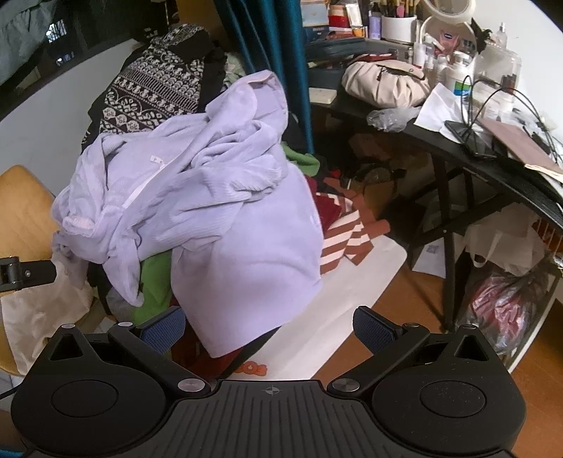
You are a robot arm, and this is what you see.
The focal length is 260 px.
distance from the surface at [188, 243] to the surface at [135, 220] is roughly 9.7 centimeters
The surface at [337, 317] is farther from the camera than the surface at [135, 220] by 13.0 centimeters.
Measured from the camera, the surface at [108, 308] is 53.3 centimeters away.
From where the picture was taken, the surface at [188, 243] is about 36.8 centimeters away.
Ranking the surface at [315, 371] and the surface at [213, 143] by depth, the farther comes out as the surface at [315, 371].
